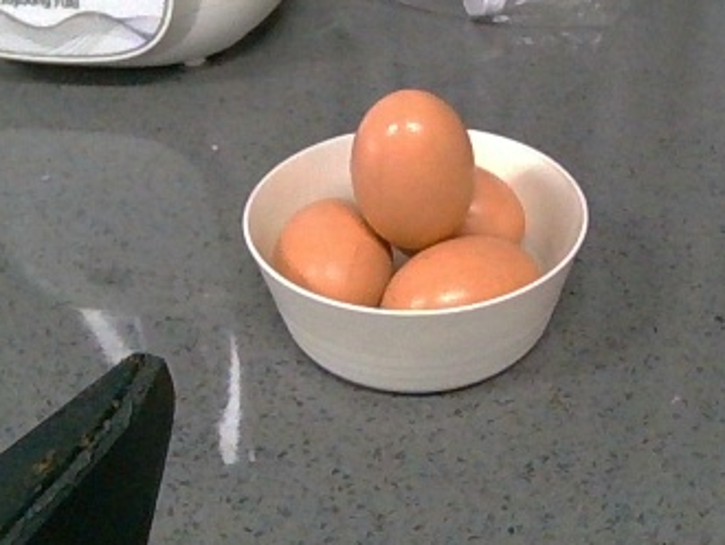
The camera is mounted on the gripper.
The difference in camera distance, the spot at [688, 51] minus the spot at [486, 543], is 27.2 cm.
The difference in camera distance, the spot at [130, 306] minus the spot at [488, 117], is -11.7 cm.
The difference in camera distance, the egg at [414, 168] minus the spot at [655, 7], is -30.7 cm.
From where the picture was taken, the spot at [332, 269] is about 29.3 cm away.
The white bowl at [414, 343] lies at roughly 27.0 cm from the camera.
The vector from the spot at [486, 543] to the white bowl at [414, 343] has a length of 6.0 cm.
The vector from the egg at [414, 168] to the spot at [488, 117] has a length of 19.4 cm.
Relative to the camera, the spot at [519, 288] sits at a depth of 27.6 cm.
